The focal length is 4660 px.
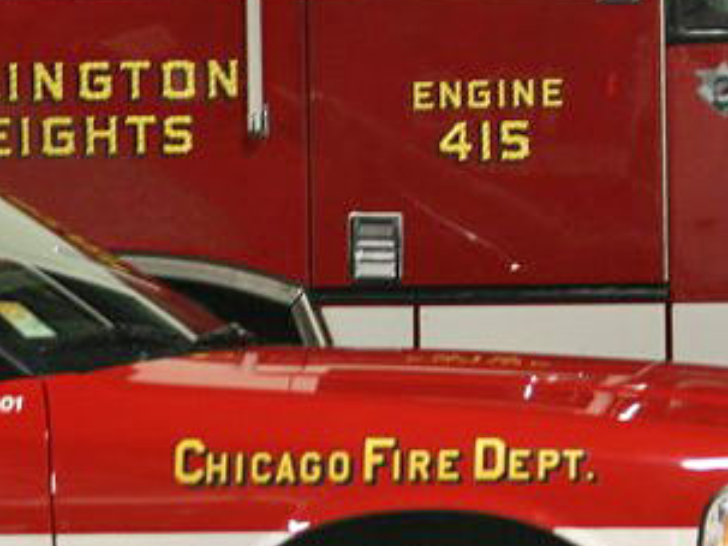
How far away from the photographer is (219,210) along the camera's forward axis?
12017 millimetres

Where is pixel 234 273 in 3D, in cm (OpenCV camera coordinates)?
(-33, 0, 1183)

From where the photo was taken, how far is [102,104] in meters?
12.0

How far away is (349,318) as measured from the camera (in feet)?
39.2

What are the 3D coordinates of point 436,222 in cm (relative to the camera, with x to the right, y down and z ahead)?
(18, -13, 1191)

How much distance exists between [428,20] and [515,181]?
1.53ft

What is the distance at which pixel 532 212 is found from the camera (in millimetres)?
11877

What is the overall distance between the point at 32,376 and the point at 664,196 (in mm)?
4294

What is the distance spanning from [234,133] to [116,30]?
1.32 ft

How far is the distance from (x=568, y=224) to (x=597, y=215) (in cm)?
8

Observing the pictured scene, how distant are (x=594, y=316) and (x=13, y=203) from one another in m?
2.95

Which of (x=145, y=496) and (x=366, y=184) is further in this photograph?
(x=366, y=184)

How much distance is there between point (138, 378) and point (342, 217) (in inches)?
163

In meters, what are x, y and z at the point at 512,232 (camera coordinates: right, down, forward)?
(0.38, -0.10, 11.89)

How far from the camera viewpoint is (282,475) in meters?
7.63

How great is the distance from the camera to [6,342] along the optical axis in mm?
7846

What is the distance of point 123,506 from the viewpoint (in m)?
7.63

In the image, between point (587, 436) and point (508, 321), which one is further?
point (508, 321)

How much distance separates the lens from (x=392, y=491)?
299 inches

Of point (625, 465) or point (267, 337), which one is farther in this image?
point (267, 337)

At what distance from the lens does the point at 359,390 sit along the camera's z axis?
7833 millimetres
